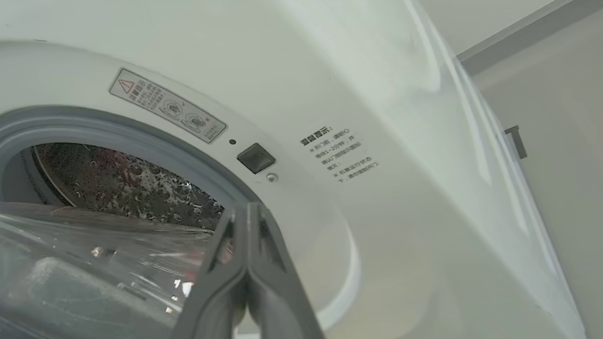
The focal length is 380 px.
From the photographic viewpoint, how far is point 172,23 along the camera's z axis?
0.167m

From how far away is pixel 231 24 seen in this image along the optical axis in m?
0.164

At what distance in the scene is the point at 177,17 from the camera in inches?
6.51

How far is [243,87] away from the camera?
0.182 m

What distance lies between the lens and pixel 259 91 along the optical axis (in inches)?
7.14

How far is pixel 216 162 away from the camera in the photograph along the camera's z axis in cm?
21.4

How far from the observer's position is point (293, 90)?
0.180 meters
